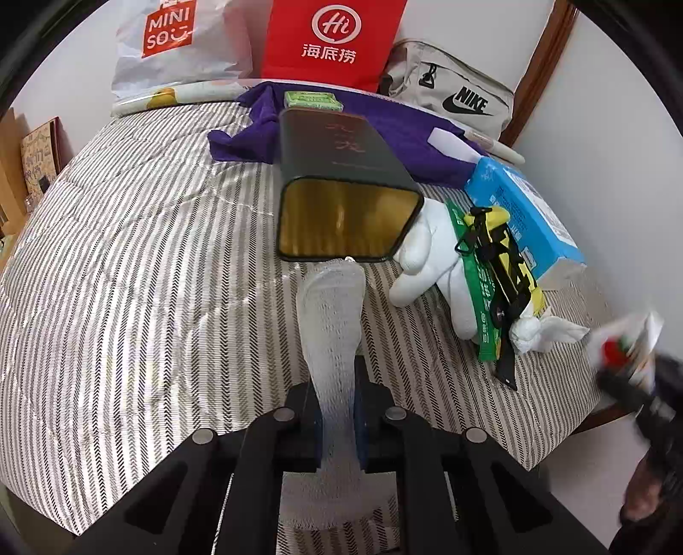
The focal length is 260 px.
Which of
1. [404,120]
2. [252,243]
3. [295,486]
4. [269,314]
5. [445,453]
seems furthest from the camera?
[404,120]

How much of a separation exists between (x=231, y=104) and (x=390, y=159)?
1.044 feet

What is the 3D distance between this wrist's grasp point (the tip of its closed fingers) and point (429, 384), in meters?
0.057

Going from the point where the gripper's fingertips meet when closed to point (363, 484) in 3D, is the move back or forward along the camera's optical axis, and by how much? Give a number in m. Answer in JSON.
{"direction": "back", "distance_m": 0.039}

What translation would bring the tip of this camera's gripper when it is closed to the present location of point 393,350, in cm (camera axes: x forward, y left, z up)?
(1.5, -3.2, 0.4)

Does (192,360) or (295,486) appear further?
(192,360)

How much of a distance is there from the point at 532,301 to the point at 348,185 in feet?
0.527

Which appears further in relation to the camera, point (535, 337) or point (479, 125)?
point (479, 125)

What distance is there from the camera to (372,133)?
0.165 metres

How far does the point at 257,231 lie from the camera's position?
6.67 inches

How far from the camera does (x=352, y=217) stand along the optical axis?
139 millimetres

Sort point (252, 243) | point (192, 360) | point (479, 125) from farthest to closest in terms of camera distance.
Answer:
point (479, 125) → point (252, 243) → point (192, 360)

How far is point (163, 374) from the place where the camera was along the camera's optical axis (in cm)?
10.7

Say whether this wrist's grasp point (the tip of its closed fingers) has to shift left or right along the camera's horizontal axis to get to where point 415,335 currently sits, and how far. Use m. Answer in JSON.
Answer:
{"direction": "right", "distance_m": 0.048}

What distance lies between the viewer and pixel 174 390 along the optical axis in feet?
0.344

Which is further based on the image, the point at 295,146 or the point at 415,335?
the point at 415,335

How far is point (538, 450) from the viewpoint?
127 millimetres

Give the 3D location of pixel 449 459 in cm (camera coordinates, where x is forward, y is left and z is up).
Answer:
(6.2, -3.4, -4.9)

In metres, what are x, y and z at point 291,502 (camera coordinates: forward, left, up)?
(0.088, 0.020, -0.090)

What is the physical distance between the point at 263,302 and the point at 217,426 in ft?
0.234

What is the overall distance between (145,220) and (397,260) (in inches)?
7.49

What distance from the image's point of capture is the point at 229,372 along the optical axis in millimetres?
118

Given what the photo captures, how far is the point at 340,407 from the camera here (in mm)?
103

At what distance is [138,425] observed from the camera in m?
0.089

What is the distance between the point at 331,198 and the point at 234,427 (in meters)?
0.121

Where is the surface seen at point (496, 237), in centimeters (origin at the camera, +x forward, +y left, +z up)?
(17.7, -12.6, 4.7)

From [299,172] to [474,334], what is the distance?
0.135 meters
